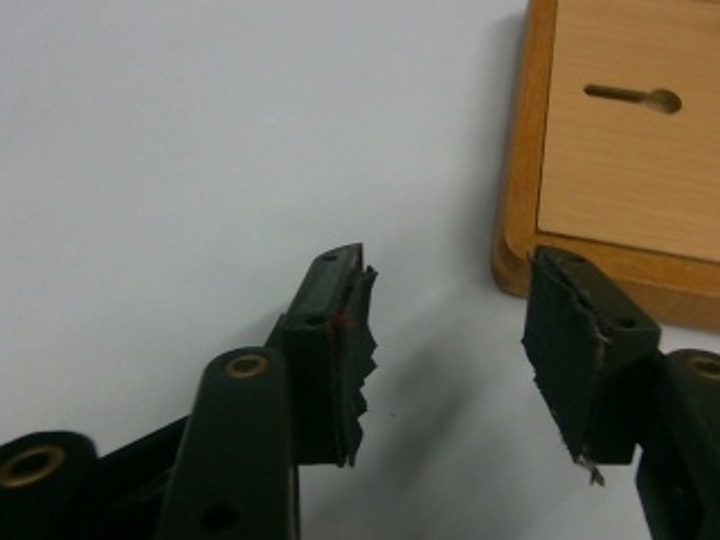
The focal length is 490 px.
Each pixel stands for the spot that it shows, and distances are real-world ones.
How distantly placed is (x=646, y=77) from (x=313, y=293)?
12.5cm

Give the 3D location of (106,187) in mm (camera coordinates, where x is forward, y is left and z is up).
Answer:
(162, 80, 26)

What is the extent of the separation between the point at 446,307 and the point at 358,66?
99 mm

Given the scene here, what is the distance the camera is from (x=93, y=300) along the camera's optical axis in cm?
14.4

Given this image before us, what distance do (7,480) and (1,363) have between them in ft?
0.319

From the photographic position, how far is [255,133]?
0.168 metres

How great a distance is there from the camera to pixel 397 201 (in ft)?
0.494

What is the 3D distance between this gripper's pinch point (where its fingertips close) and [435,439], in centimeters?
4.0

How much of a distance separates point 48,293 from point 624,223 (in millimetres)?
158

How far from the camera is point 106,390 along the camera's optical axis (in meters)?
0.131

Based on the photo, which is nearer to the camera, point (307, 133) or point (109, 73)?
point (307, 133)

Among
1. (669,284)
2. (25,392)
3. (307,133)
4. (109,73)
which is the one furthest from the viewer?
(109,73)

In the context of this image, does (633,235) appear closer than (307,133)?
Yes

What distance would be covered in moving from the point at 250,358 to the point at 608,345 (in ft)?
0.169

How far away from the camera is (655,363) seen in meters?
0.067

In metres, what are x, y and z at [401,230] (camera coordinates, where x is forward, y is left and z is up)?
(0.146, -0.013, 0.012)

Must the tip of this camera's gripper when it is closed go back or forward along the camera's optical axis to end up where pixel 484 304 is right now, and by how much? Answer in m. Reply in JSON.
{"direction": "forward", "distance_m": 0.022}

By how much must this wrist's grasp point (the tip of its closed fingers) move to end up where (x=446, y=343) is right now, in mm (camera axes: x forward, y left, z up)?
(18, -3, -17)

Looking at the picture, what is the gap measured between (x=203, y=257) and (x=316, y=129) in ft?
0.187

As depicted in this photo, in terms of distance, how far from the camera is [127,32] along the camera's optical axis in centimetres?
19.8

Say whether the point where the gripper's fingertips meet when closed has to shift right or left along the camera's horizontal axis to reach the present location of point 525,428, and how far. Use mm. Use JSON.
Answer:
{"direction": "right", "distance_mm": 21}

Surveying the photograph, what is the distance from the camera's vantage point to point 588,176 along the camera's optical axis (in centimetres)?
12.4

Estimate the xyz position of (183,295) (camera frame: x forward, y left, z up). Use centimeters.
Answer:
(14.2, 4.9, -0.7)

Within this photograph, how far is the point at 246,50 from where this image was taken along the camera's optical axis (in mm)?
188

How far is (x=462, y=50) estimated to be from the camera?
0.587ft

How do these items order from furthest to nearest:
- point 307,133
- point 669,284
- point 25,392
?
point 307,133, point 25,392, point 669,284

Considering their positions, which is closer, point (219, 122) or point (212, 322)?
point (212, 322)
